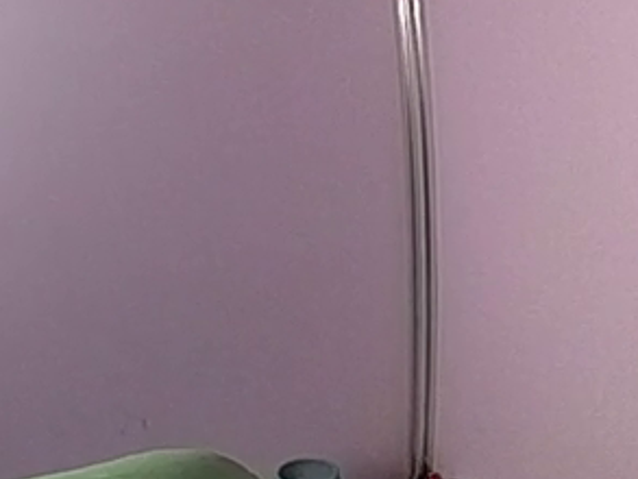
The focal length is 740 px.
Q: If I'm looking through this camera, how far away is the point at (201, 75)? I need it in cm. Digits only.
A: 88.9
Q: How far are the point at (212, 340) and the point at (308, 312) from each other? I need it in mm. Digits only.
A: 146
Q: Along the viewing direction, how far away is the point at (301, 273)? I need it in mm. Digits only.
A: 1016
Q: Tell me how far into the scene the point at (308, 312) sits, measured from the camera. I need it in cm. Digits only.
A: 103.3
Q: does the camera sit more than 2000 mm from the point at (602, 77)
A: no
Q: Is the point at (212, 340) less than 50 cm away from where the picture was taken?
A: no
